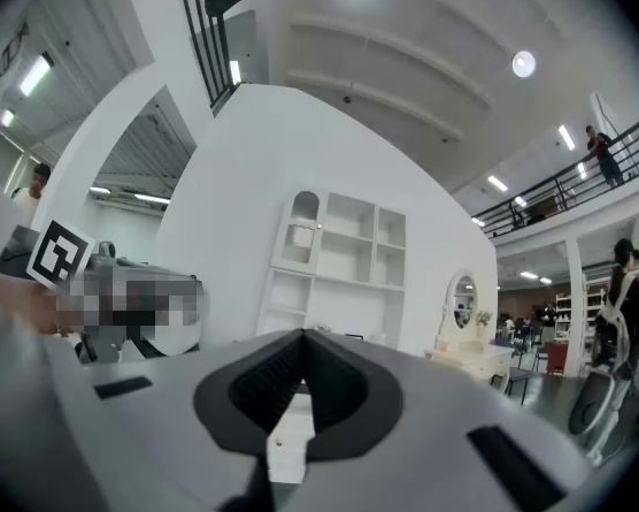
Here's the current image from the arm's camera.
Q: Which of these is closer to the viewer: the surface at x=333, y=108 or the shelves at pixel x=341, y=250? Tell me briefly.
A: Closer: the shelves at pixel x=341, y=250
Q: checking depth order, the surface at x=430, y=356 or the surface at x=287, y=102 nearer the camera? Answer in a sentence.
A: That's the surface at x=430, y=356.
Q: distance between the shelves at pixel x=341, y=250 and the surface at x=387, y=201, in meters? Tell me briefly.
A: About 0.72 m.
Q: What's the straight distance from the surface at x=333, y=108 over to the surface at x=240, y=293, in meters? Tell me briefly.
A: Straight line: 2.41 m.
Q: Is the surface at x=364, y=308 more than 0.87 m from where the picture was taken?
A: Yes
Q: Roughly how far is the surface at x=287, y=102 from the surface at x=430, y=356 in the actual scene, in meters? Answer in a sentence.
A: The distance is about 3.22 m.
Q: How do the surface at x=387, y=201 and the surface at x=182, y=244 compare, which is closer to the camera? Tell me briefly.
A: Should be the surface at x=182, y=244.
